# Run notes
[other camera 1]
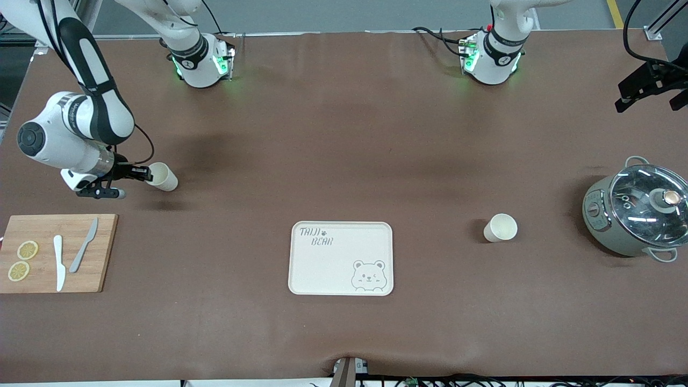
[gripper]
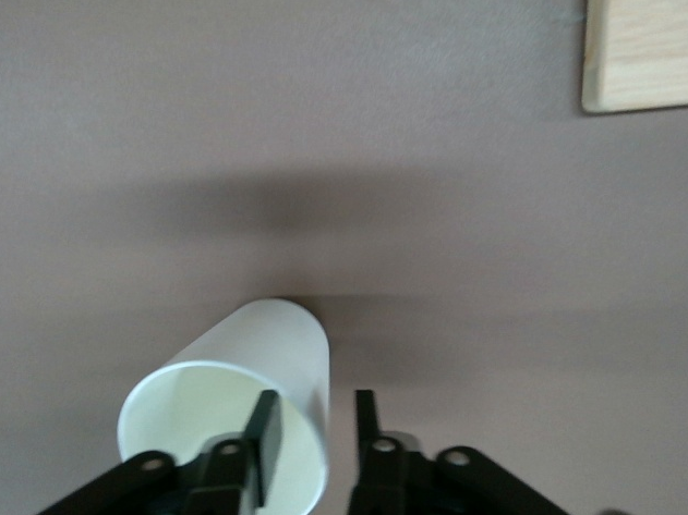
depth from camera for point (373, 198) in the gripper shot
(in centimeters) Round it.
20
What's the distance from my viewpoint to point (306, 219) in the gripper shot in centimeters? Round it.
20
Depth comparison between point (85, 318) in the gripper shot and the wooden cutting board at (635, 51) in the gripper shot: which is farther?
point (85, 318) in the gripper shot
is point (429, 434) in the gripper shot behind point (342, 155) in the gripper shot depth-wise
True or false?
true
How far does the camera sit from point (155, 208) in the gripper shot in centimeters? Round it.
21
